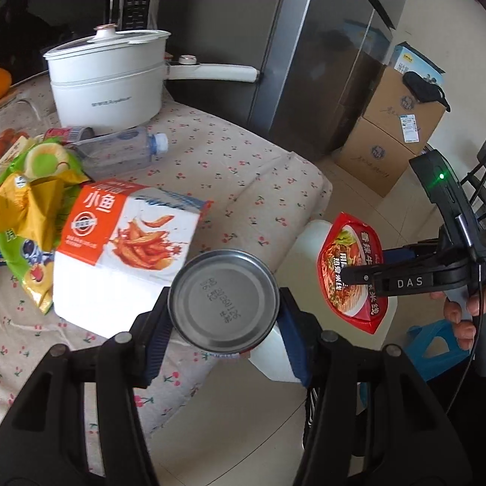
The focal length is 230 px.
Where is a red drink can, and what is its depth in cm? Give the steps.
Position in the image: (223, 301)
Opposite edges: (168, 301), (279, 301)
Size in the image = 279 − 168 = 111 px
Physical size ≈ 5.0 cm
Depth = focal length × physical size / size in the image = 230 × 5.0 / 111 = 10.4 cm
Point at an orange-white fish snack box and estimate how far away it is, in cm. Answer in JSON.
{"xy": [122, 254], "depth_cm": 17.6}
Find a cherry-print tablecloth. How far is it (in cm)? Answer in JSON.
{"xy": [234, 157], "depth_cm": 35.4}
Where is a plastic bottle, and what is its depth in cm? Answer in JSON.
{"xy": [119, 148], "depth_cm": 25.6}
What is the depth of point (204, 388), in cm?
40.7
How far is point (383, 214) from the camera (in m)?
0.879
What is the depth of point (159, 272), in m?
0.175
